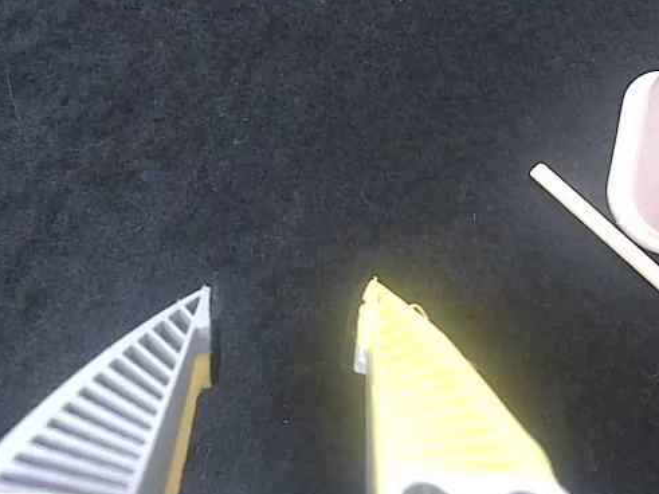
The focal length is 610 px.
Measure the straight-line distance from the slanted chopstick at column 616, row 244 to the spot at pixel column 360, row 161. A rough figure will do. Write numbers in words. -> Nine centimetres.
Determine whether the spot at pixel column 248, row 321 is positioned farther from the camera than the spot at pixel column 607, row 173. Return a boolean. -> False
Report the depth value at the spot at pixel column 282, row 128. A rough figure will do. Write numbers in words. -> Twenty centimetres.
